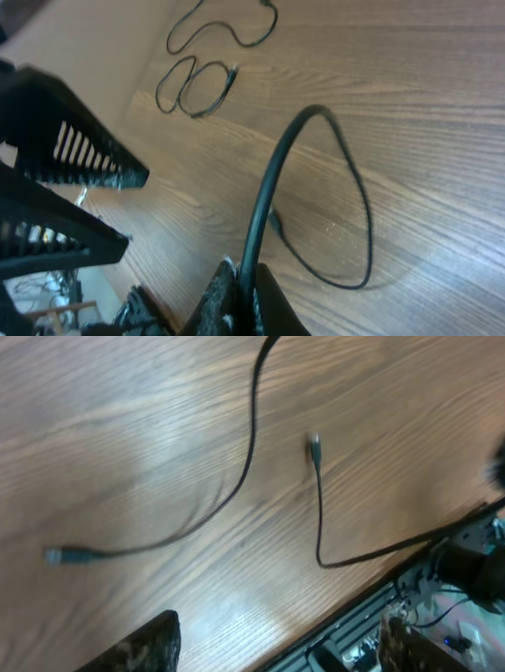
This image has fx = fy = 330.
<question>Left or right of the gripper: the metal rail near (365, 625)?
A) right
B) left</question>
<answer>A)</answer>
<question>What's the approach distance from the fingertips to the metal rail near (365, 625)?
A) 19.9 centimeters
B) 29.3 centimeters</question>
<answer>B)</answer>
